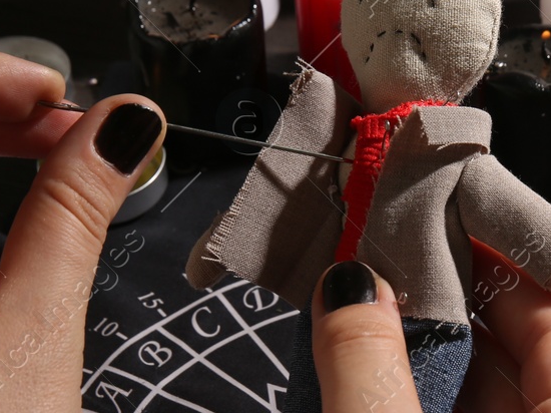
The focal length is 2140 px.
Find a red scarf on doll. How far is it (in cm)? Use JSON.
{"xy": [369, 169], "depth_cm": 47.9}
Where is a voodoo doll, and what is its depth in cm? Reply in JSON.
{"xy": [390, 195], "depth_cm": 47.4}
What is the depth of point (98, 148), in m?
0.47
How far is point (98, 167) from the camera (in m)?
0.47
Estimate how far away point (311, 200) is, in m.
0.49
